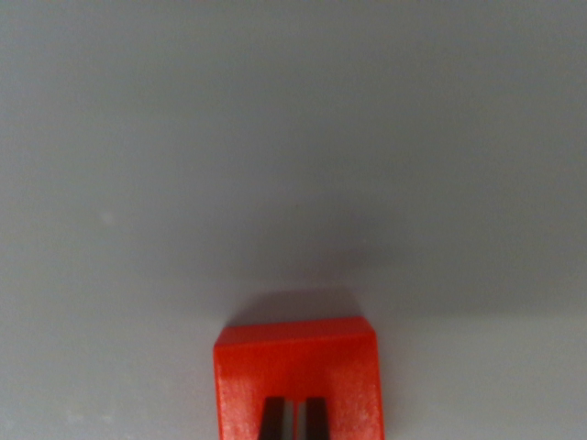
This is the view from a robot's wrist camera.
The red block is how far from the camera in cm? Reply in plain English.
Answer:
Along the camera's viewing axis, the red block is 14.9 centimeters out.
